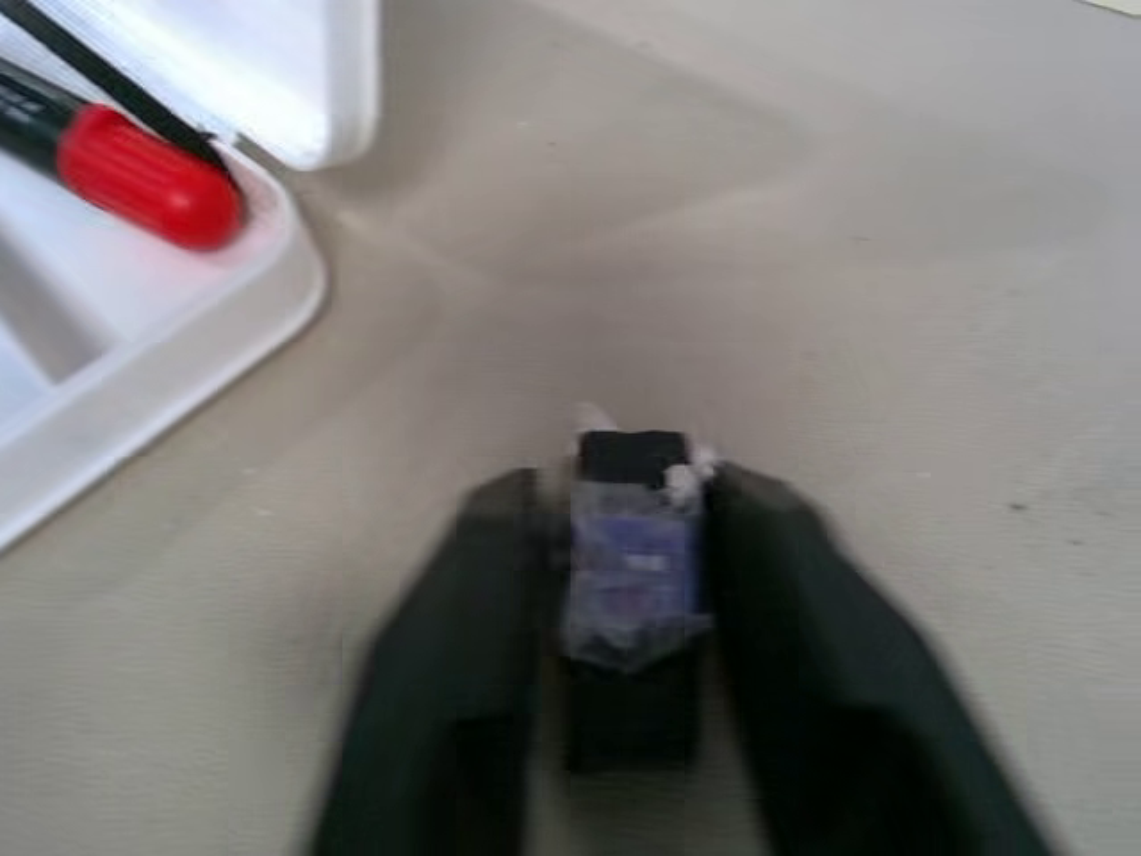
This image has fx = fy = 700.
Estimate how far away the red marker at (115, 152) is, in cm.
12.6
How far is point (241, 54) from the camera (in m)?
0.118
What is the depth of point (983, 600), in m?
0.092
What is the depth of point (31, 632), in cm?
9.4
